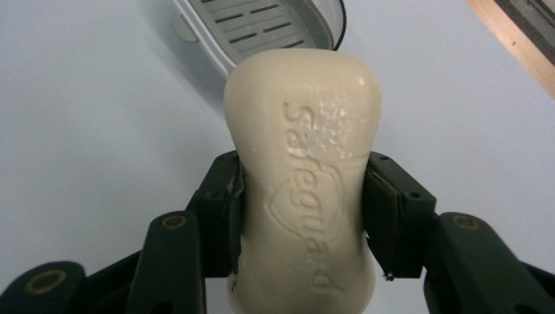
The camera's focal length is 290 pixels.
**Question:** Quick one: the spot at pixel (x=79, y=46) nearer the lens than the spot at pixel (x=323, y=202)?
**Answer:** no

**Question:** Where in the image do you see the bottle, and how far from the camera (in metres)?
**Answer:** I don't see a bottle.

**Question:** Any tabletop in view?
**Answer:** yes

